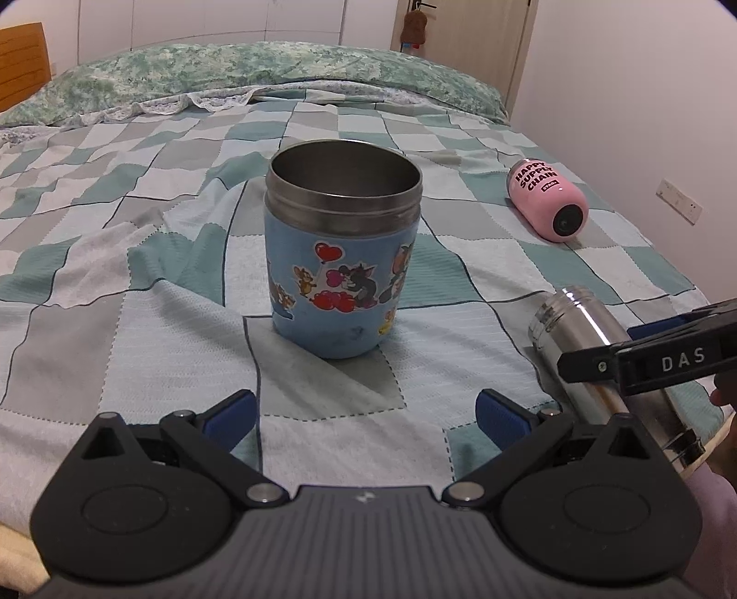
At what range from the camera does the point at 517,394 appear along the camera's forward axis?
0.677 feet

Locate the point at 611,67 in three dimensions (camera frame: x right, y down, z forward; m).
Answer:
(1.260, -1.252, 1.115)

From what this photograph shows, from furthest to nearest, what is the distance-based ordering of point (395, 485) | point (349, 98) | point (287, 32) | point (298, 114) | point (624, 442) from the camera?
point (287, 32) → point (349, 98) → point (298, 114) → point (395, 485) → point (624, 442)

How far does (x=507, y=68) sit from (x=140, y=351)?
8.226ft

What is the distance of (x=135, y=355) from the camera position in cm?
18.0

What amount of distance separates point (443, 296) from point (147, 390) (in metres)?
0.22

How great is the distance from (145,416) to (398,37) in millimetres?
2199

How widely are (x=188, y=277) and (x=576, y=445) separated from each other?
0.830 ft

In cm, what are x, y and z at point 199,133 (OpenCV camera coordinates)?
(-31.7, -32.3, 52.6)

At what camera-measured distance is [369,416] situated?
0.583ft

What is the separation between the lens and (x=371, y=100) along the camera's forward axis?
2.532ft

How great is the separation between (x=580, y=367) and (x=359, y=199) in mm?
143

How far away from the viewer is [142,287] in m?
0.21

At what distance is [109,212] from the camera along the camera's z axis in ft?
1.00

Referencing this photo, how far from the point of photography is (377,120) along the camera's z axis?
674 mm

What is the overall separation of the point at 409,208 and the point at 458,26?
2.25 metres

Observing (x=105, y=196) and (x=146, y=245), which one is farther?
(x=105, y=196)

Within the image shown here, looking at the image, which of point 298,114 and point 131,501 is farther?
point 298,114

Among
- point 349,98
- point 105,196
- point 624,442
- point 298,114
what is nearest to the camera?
point 624,442

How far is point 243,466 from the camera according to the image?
0.07 m

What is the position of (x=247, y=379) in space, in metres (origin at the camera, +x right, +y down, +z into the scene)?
(-0.070, 0.041, 0.186)

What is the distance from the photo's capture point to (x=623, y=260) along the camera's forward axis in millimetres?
372

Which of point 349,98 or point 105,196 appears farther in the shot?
point 349,98
